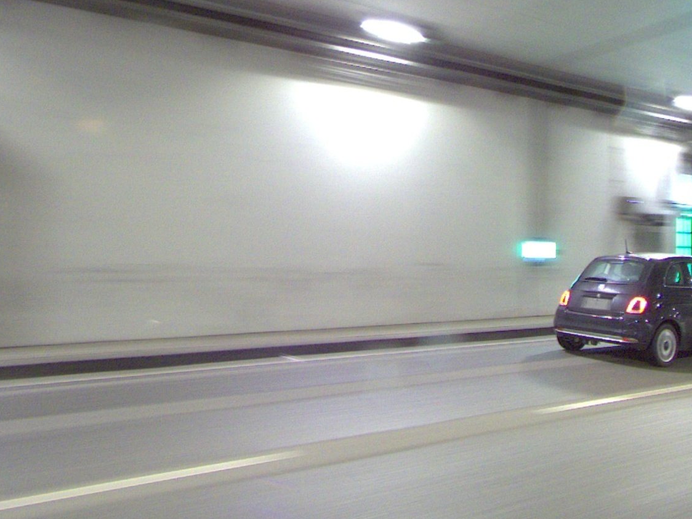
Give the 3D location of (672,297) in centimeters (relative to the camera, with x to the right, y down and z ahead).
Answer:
(441, 49, 831)

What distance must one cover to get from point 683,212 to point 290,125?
1127cm

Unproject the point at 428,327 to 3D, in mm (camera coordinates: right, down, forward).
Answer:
(1353, 1062, 9980)

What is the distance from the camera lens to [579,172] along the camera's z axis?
1344cm

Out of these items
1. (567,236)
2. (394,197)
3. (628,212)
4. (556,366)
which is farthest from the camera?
(628,212)

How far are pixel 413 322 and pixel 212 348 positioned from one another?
3.93 metres

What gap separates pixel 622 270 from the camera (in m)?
8.05

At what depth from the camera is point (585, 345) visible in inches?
303

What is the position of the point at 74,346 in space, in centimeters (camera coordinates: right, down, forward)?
(-344, 106, 761)

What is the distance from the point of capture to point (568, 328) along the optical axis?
7.84 metres

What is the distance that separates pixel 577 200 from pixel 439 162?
397 cm

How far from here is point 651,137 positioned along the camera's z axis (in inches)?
585

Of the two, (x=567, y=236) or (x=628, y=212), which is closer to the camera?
(x=567, y=236)

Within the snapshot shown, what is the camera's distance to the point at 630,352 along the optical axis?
7876 millimetres

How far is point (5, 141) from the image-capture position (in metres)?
7.57

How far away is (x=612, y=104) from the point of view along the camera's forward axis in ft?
44.4

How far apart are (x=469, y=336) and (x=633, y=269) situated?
8.87 ft

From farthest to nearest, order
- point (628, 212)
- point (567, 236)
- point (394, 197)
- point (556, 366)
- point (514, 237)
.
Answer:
point (628, 212) → point (567, 236) → point (514, 237) → point (394, 197) → point (556, 366)

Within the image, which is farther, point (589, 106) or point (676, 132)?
point (676, 132)

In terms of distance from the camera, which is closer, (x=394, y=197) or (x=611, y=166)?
(x=394, y=197)

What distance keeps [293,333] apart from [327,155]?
2970 mm

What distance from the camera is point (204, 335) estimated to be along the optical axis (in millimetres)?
8653

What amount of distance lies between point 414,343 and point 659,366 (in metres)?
3.24
